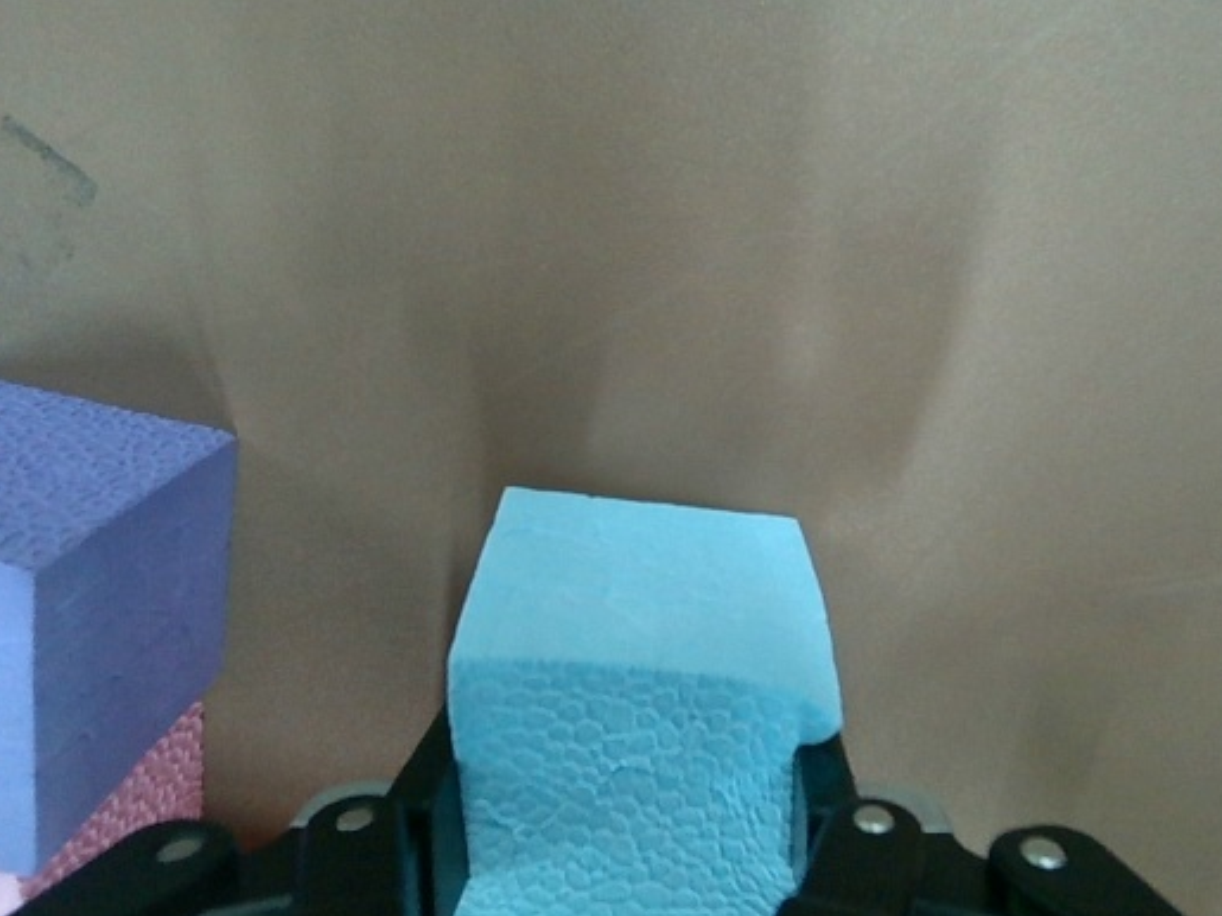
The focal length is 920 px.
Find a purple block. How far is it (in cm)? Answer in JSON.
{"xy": [62, 630], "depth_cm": 14.3}
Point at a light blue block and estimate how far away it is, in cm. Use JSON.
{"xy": [629, 701], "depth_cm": 13.2}
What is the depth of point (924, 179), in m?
0.166
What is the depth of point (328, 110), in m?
0.167
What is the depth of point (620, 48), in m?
0.161
